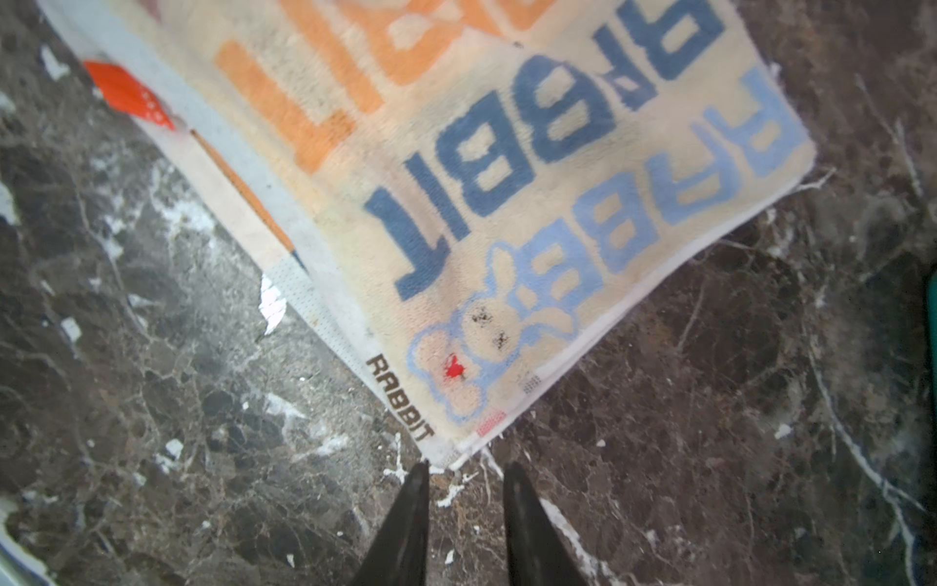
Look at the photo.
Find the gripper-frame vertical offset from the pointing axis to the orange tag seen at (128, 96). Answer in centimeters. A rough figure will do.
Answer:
The TCP, moving up or down in the tool frame to center on the orange tag seen at (128, 96), needs to go 9 centimeters up.
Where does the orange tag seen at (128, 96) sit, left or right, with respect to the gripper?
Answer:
Left, I think.
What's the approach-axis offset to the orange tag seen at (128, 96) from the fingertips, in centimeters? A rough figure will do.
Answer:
Around 8 centimeters to go.
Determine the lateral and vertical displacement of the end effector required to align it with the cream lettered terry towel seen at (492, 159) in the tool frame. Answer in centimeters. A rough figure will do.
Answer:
Move the gripper 1 centimeter right and 7 centimeters up.
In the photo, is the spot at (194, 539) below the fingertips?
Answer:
Yes.
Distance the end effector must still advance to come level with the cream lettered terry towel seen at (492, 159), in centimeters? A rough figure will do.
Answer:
That'd be 10 centimeters.
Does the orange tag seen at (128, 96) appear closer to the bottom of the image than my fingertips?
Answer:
No.
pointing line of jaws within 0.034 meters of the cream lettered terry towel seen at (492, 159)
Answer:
No.
